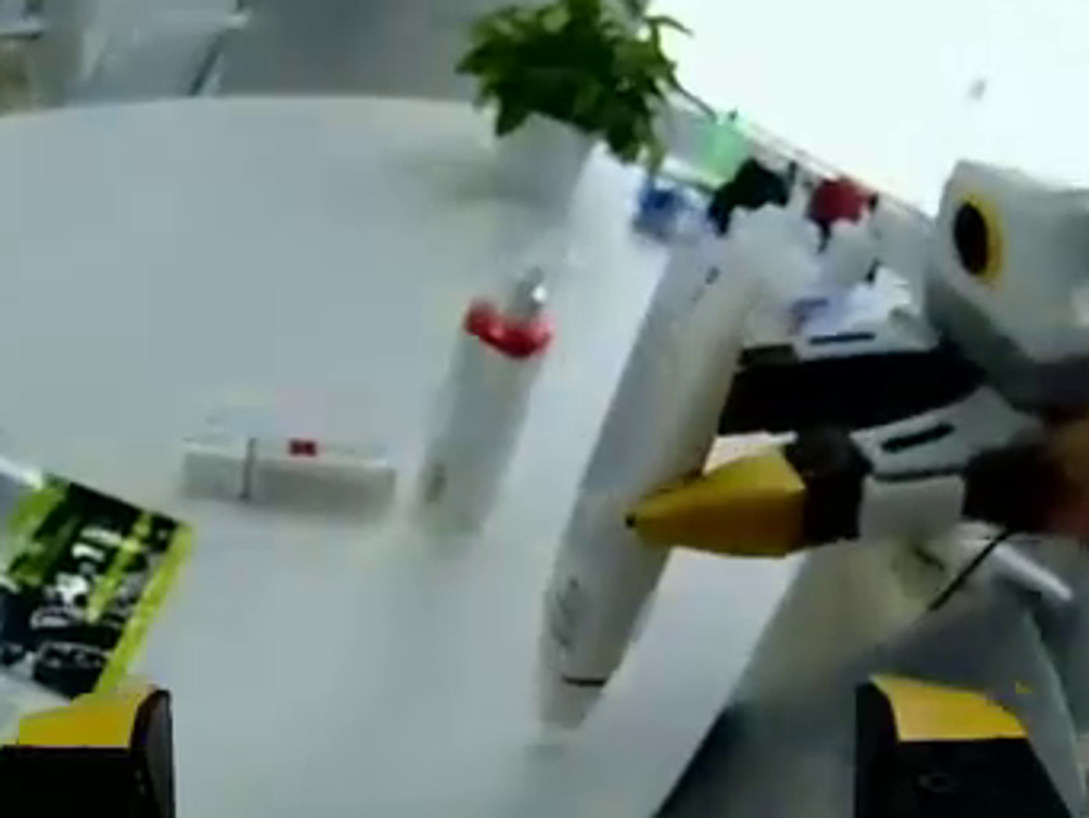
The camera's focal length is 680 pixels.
If you listed the objects in the order a Hebrew reader scans a line, which comes last, the bottle near (502, 346) or the white tube near (672, 388)? -> The bottle
With a dark bar growing down from the image's top, would the potted plant near (573, 68) stay uncovered longer than the white tube near (672, 388)? -> No
If the aim is to nudge the bottle near (502, 346) so it ends up further from the white tube near (672, 388), should the gripper contact the bottle near (502, 346) on its left or right side from the camera's perspective? -> Right
In a re-render with exponential distance fog, which would show stronger contrast, the white tube near (672, 388) or the potted plant near (573, 68)? -> The white tube
